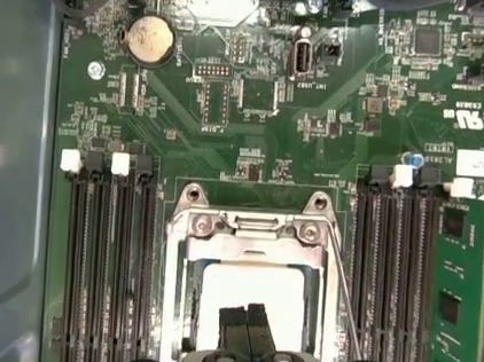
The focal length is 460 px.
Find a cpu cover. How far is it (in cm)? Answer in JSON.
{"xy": [188, 253], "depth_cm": 19.2}
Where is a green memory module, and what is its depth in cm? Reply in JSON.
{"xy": [455, 288], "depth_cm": 18.0}
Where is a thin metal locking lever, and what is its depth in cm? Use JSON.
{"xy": [346, 292], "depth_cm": 19.6}
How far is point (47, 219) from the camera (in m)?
0.200
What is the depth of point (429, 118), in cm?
20.1
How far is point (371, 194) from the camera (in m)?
0.193
